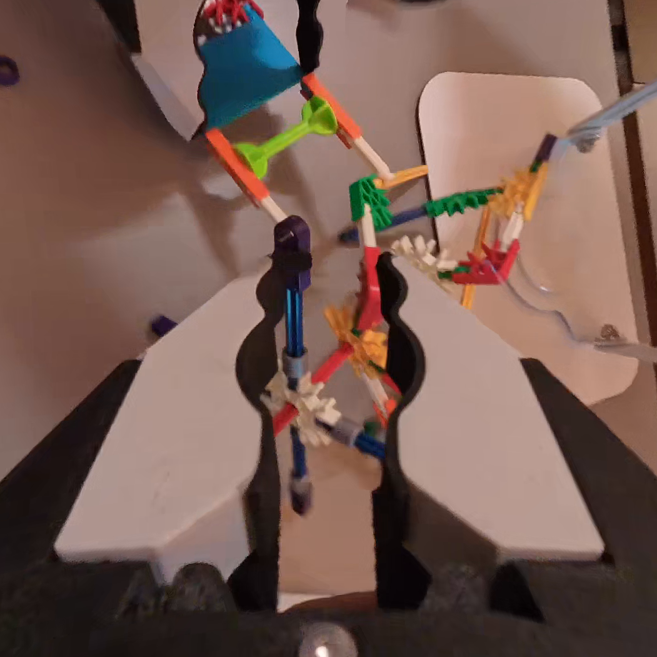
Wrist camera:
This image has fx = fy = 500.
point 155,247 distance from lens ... 23 cm
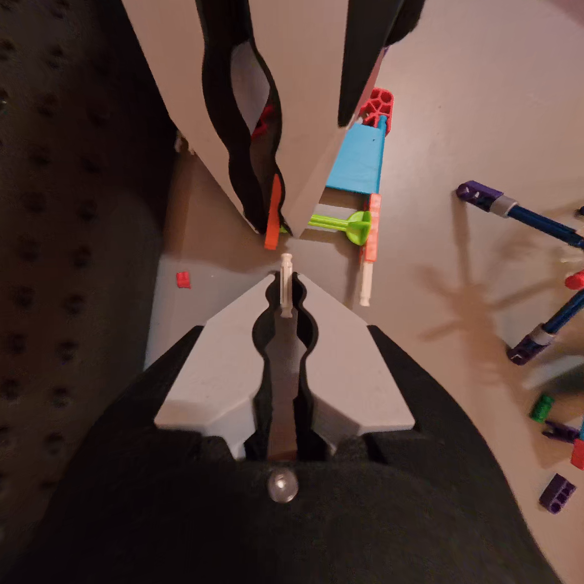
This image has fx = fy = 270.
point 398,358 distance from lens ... 8 cm
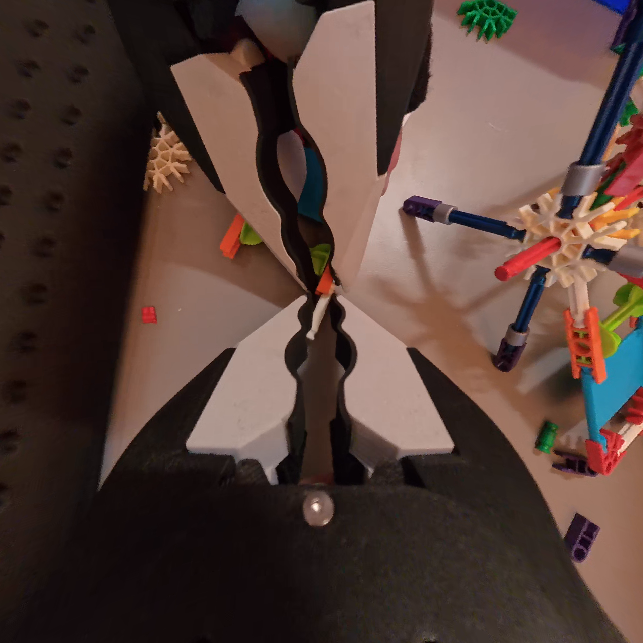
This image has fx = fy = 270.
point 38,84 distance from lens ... 13 cm
